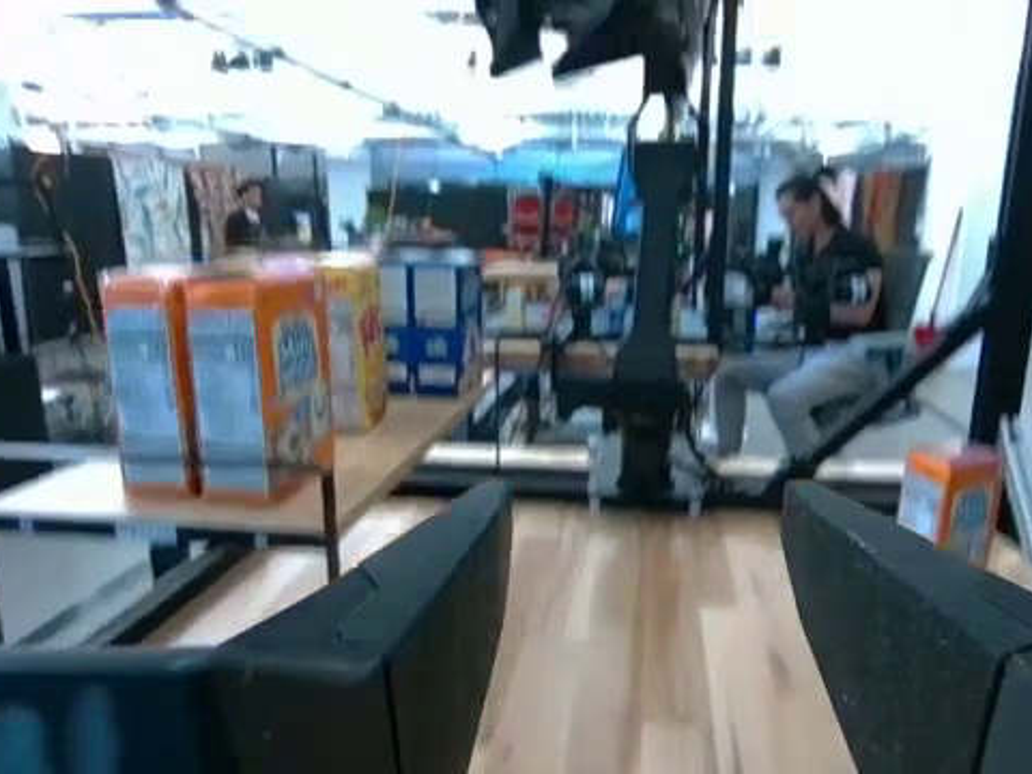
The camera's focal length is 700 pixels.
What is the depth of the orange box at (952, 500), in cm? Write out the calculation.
True size: about 8.0 cm
Edges: (900, 492), (998, 508)
Size in pixels = sqrt((998 - 900)^2 + (508 - 492)^2) = 99 px
Depth = focal length * true size / size in pixels = 700 * 8.0 / 99 = 56.6 cm
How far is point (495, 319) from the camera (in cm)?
231.1
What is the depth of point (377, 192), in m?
4.232
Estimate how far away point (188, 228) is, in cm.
439.3
